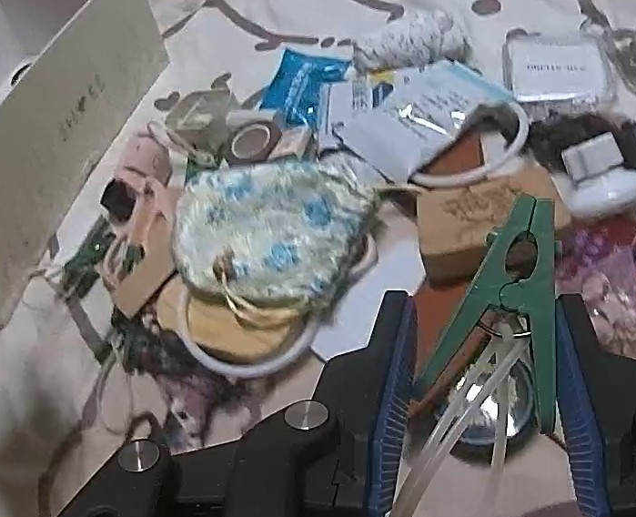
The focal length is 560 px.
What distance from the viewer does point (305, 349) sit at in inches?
11.35

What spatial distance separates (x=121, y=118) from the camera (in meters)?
0.484

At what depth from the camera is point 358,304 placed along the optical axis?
0.296m

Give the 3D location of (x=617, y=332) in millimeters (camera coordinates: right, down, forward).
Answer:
(125, 35, 216)

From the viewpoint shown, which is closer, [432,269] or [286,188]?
[432,269]

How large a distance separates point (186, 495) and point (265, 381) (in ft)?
0.725

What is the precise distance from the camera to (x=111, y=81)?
459 millimetres

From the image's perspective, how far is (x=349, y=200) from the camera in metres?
0.313

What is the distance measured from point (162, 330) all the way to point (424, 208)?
16.2 centimetres

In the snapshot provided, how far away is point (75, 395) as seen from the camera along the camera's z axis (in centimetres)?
33.5

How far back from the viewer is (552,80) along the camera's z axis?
0.327 m

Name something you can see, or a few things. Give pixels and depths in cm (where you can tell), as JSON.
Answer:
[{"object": "green clothes peg", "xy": [511, 268], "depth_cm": 12.3}, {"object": "clear plastic strap", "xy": [442, 461]}]

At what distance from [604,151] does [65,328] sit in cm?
36.1

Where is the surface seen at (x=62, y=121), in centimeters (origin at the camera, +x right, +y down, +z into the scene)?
(-21.4, -9.8, 41.6)

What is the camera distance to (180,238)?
1.045 feet

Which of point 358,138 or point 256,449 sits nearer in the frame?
point 256,449

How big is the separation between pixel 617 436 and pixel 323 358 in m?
0.221
